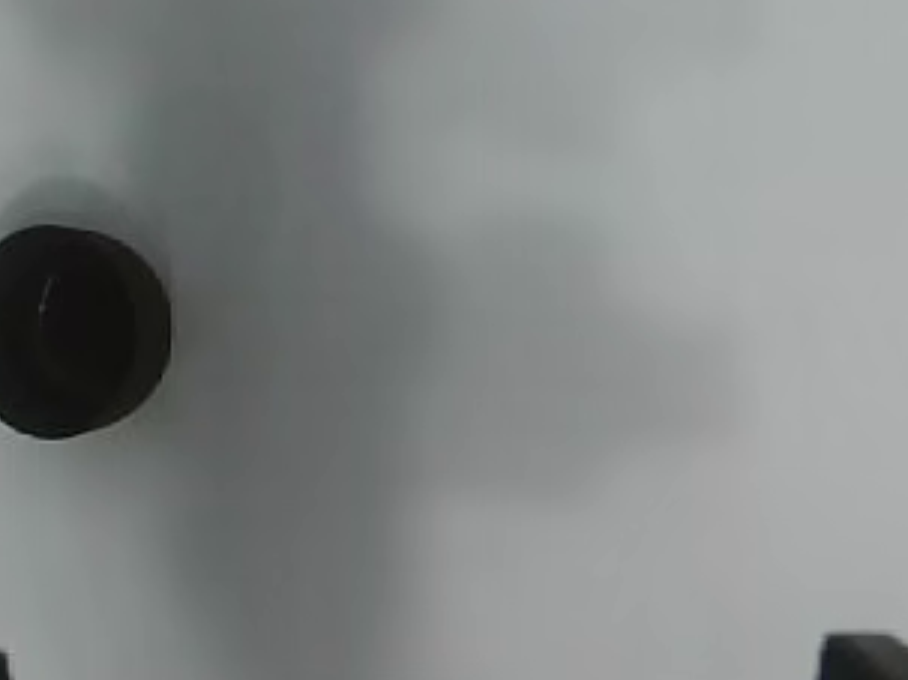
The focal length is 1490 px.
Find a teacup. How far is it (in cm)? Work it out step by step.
Pixel: (67, 328)
Endpoints: (65, 226), (65, 438)
Apparent size = 438 - 226 = 212 px
Actual size ≈ 4.5 cm
Depth = focal length * actual size / apparent size = 1490 * 4.5 / 212 = 31.6 cm
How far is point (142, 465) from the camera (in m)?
0.353
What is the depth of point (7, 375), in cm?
31.3
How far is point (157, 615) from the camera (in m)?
0.354
